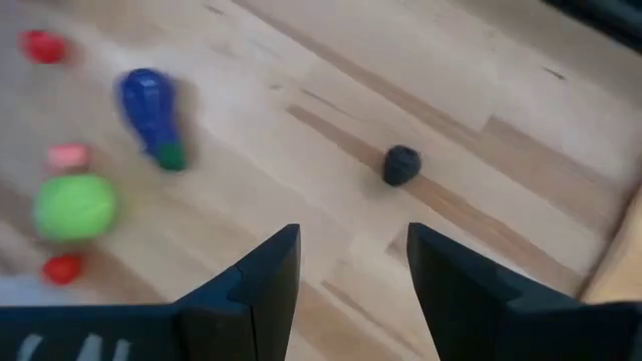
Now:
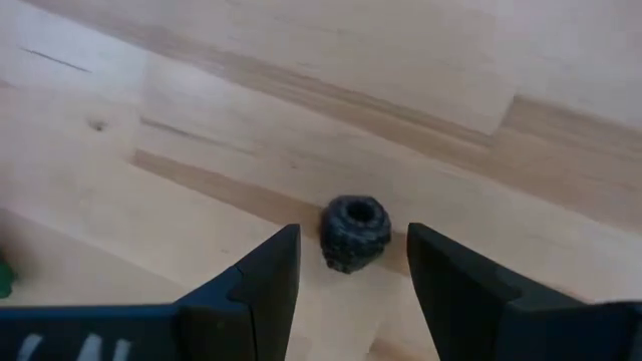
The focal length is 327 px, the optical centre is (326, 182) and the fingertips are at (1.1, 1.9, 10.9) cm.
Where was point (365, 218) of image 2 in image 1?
[412, 154]
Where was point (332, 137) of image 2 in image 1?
[396, 116]
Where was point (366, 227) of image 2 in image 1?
[412, 158]
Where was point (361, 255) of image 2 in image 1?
[405, 174]
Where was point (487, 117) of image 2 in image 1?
[477, 124]
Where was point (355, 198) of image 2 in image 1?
[406, 147]
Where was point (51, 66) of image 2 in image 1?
[253, 48]
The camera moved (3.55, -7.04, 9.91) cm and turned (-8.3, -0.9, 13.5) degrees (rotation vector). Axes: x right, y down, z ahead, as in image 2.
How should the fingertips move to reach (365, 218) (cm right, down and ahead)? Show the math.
In image 1: (412, 154)
Lens distortion: small
Corrected for the turn = (412, 154) rotated by (8.3, 0.9, -13.5) degrees = (405, 85)
Disparity in y = 85 − 218 = -133 px
Pixels from centre = 85 − 182 = -97 px
Depth = (focal length × move down − pixels from centre × move ahead) / disparity = (327 × (-7.04) − (-97) × 9.91) / (-133) = (-2302.08 − (-961.27)) / (-133) = -1340.81 / (-133) = 10.1 cm
Right of the camera = (x − centre x) × depth / focal length = (365 − 326) × 10.1 / 327 = 1.2 cm
Down from the camera = (y − centre y) × depth / focal length = (218 − 182) × 10.1 / 327 = 1.1 cm
Offset = (right, down, depth) − fingertips = (1.2, 1.1, 10.1) − (1.1, 1.9, 10.9) = (0.1, -0.8, -0.8) cm
Would closing now pinch that exact spot? yes
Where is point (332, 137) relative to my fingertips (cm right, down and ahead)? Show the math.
In image 1: (396, 116)
Lens distortion: small
Corrected for the turn = (396, 116) rotated by (8.3, 0.9, -13.5) degrees = (381, 49)
Disparity in y = 49 − 137 = -88 px
Pixels from centre = 49 − 182 = -133 px
Depth = (focal length × move down − pixels from centre × move ahead) / disparity = (327 × (-7.04) − (-133) × 9.91) / (-88) = (-2302.08 − (-1318.03)) / (-88) = -984.05 / (-88) = 11.2 cm
Right of the camera = (x − centre x) × depth / focal length = (332 − 326) × 11.2 / 327 = 0.2 cm
Down from the camera = (y − centre y) × depth / focal length = (137 − 182) × 11.2 / 327 = -1.5 cm
Offset = (right, down, depth) − fingertips = (0.2, -1.5, 11.2) − (1.1, 1.9, 10.9) = (-0.9, -3.4, 0.3) cm
Would closing now pinch that exact spot? no
